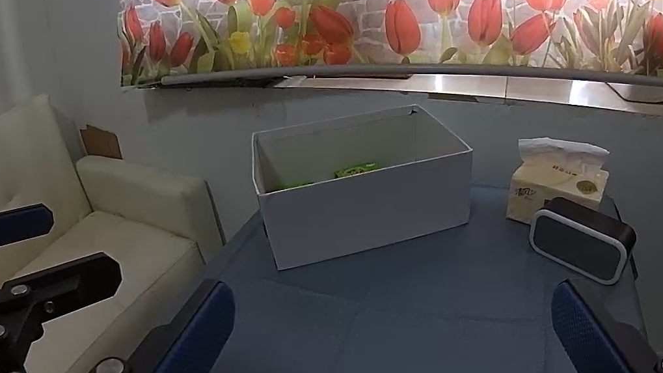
Question: How wide should I open the fingers to get around the white box seen at <419, 187>?
Answer: 11.0 in

Question: What's the distance from my viewpoint to the cream tissue pack?
Answer: 21.1 in

Question: Work out how far the white box seen at <419, 187> is from the camera's viewpoint.
Answer: 20.5 in

